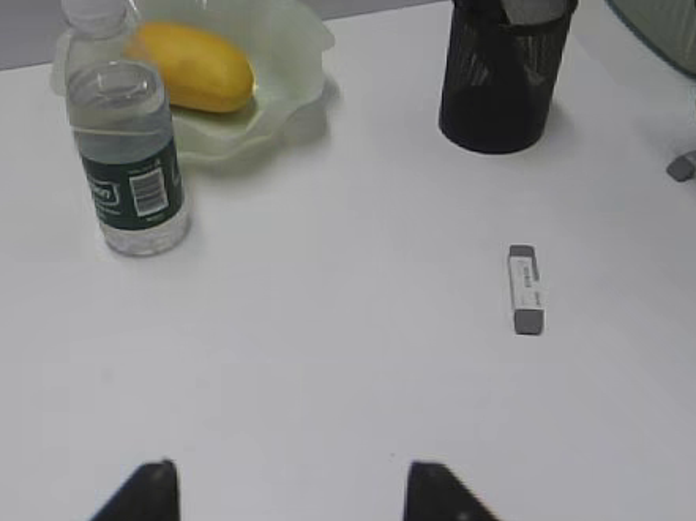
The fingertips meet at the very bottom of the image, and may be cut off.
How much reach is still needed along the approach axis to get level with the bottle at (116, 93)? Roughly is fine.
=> Estimated 331 millimeters.
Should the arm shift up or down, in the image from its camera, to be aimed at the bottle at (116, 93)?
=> Looks like up.
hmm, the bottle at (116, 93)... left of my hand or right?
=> Left for the bottle at (116, 93).
